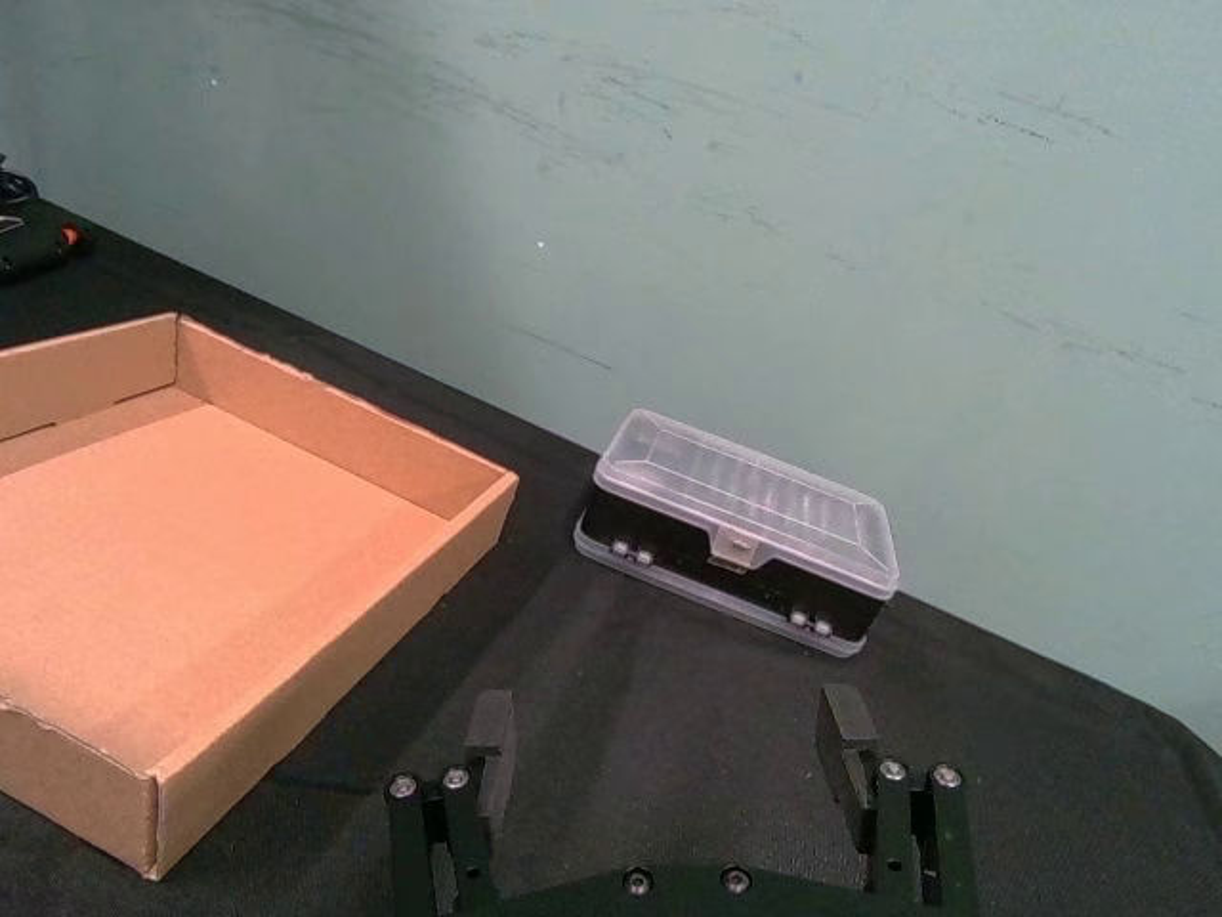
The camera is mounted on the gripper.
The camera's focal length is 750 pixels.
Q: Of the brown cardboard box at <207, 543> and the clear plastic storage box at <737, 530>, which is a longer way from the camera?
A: clear plastic storage box
